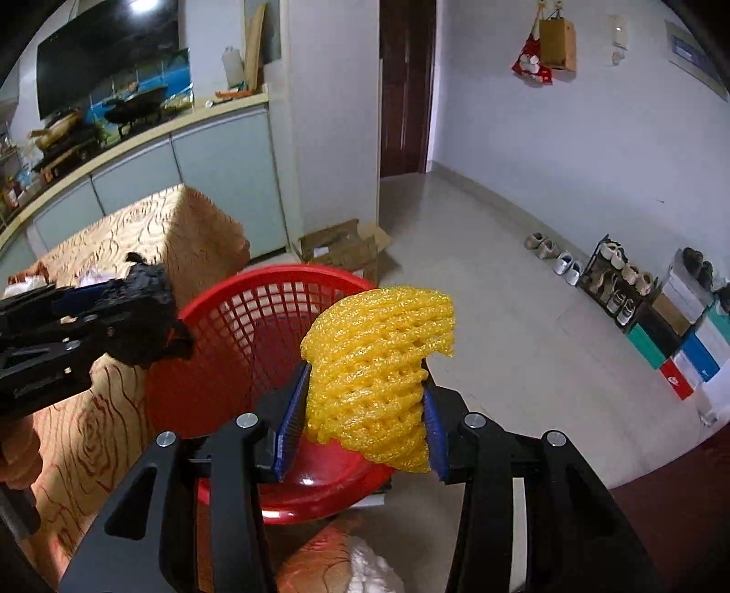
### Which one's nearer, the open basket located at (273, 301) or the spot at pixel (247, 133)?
The open basket located at (273, 301).

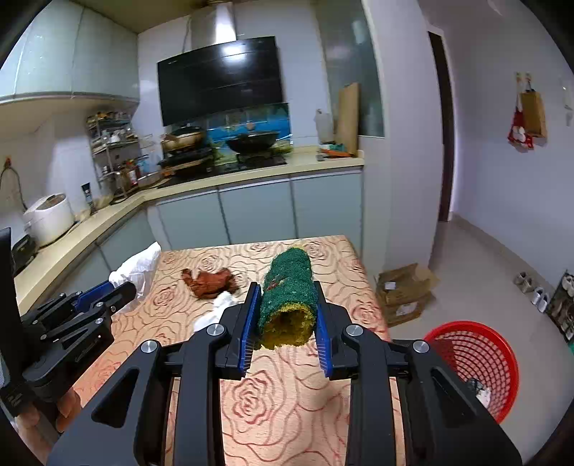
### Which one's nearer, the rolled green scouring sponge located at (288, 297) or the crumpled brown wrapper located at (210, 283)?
The rolled green scouring sponge.

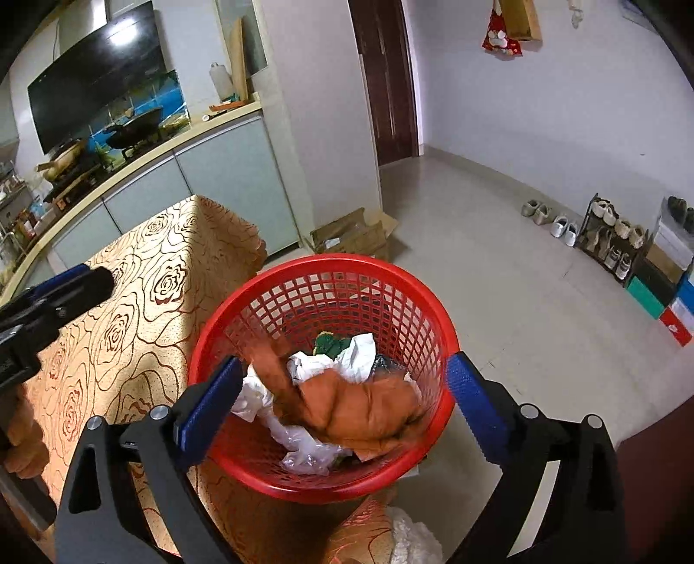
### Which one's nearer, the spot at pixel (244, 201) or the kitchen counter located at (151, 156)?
The kitchen counter located at (151, 156).

